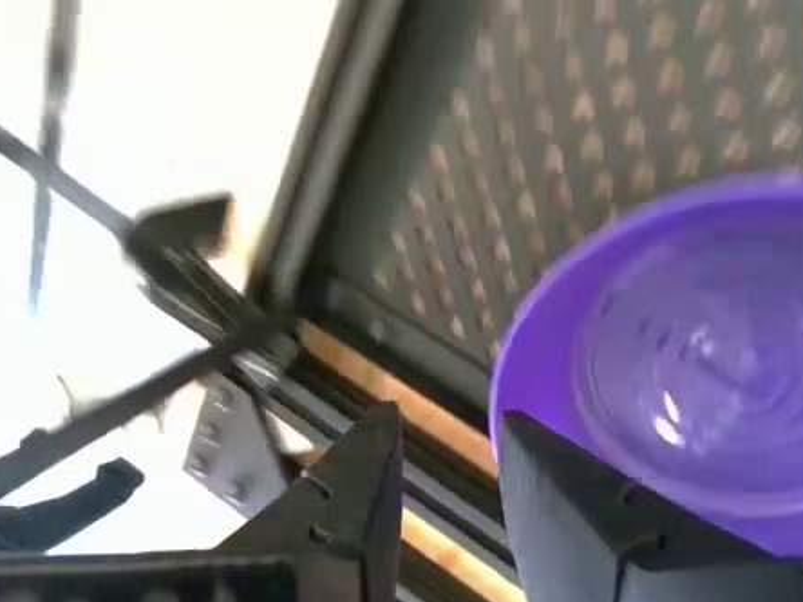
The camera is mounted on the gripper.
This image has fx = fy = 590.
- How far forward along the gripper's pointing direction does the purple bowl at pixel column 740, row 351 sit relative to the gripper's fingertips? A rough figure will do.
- Around 0.05 meters forward.
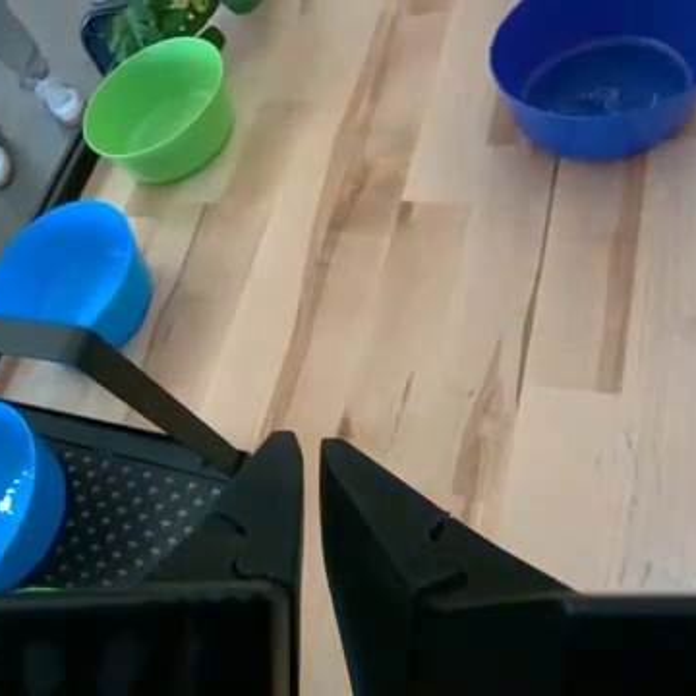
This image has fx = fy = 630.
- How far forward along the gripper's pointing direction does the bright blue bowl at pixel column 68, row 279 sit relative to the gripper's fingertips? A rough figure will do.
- Around 0.36 meters forward.
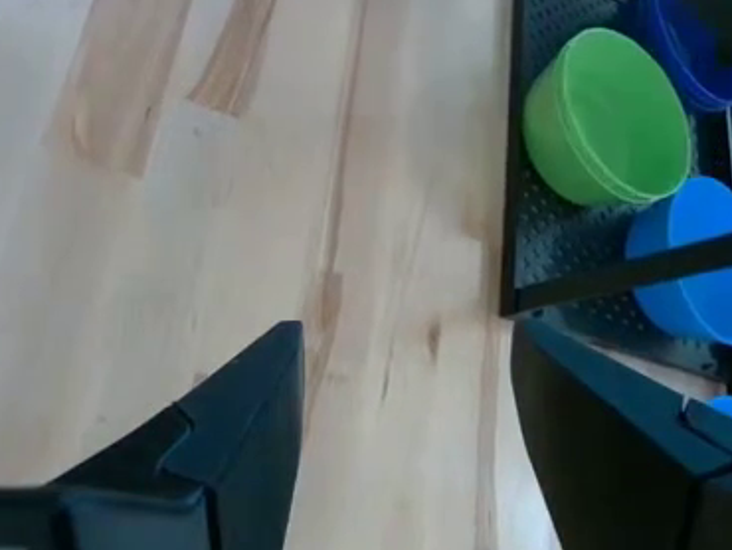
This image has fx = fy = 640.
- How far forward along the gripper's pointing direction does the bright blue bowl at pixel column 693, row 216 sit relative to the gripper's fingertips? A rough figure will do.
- Around 0.36 meters forward.
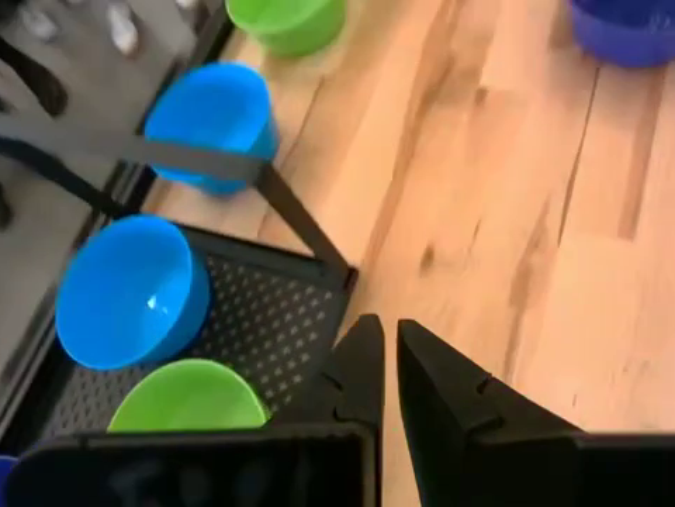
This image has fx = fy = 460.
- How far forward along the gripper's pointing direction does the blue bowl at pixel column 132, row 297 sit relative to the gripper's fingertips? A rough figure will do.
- Around 0.25 meters forward.
